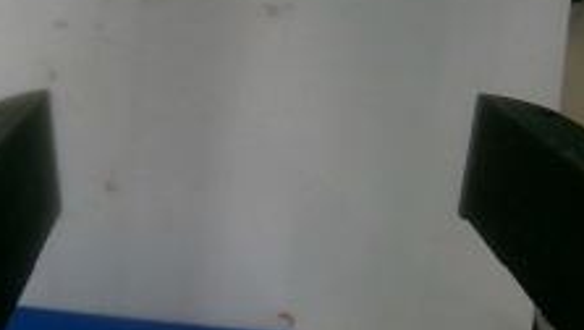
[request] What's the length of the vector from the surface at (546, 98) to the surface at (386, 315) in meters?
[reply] Approximately 0.156 m.
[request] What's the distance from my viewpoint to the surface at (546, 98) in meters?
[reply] 0.338 m, roughly.
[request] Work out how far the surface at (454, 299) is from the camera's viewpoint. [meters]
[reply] The surface at (454, 299) sits about 0.366 m away.
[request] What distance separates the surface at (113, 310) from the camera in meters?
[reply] 0.358 m, roughly.
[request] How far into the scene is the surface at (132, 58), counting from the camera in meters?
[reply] Its depth is about 0.320 m.
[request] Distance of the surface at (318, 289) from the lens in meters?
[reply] Looks like 0.360 m.
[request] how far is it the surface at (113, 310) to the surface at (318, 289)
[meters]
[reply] Approximately 0.129 m.
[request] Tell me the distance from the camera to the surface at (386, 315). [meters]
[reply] Roughly 0.366 m.
